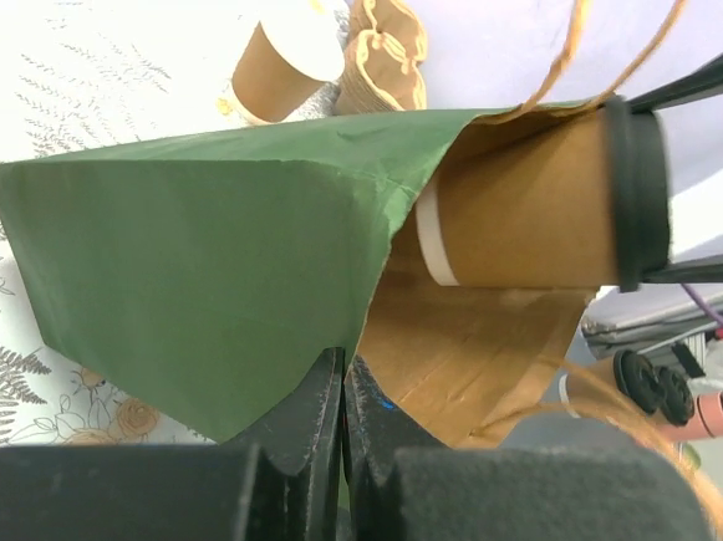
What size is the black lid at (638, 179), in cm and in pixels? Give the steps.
Physical size ~ 6.5 cm
Opposite edges: (633, 114), (647, 270)
Apparent size = sqrt((647 - 633)**2 + (270 - 114)**2) = 157 px
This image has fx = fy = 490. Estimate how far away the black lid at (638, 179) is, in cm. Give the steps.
Distance from the camera = focal length * physical size / apparent size = 490 * 6.5 / 157 = 20.3 cm
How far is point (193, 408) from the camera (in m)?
0.21
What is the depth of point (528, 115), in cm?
20.3
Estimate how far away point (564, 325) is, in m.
0.26
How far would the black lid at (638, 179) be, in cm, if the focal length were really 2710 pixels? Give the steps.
Distance from the camera = focal length * physical size / apparent size = 2710 * 6.5 / 157 = 112.2 cm
